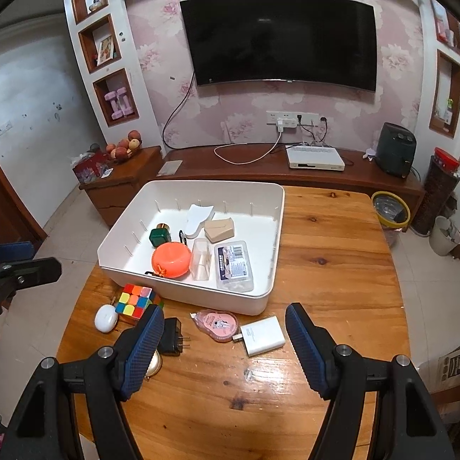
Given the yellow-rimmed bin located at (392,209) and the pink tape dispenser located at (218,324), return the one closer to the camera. Pretty sure it's the pink tape dispenser.
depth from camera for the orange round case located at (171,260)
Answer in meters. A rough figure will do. I'd say 0.37 meters.
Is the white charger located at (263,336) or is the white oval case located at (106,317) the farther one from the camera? It's the white oval case.
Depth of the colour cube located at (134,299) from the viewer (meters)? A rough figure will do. Roughly 0.32 meters from the viewpoint.
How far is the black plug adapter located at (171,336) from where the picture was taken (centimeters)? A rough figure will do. Depth: 30 centimeters.
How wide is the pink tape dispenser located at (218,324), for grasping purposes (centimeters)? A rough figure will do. 4 centimeters or so.
